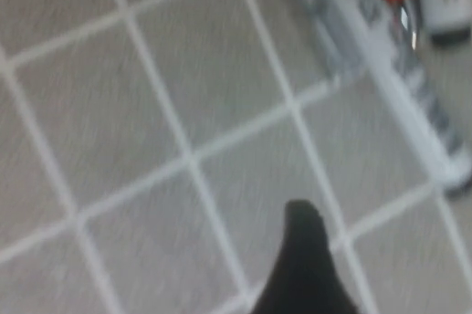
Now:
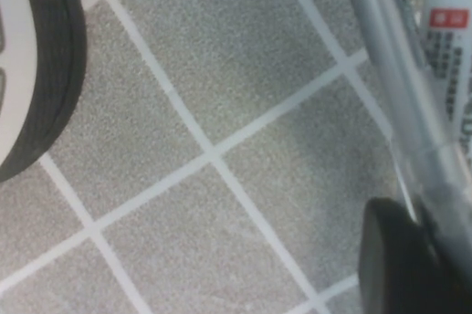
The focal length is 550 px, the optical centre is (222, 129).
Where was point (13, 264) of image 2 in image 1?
out of view
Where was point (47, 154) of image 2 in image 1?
out of view
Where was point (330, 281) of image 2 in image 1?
[25, 50]
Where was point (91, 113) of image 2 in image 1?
out of view
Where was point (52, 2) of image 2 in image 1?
out of view
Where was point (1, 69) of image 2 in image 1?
out of view
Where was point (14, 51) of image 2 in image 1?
out of view
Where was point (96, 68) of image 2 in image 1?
out of view
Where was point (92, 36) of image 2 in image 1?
out of view
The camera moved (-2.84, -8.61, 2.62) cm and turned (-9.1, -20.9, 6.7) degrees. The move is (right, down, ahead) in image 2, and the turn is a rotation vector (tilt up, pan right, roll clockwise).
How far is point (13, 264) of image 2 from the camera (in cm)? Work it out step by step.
In image 1: out of view, so can't triangulate
Depth ≈ 15.2 cm
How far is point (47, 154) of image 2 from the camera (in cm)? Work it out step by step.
In image 1: out of view, so can't triangulate
Depth ≈ 14.5 cm
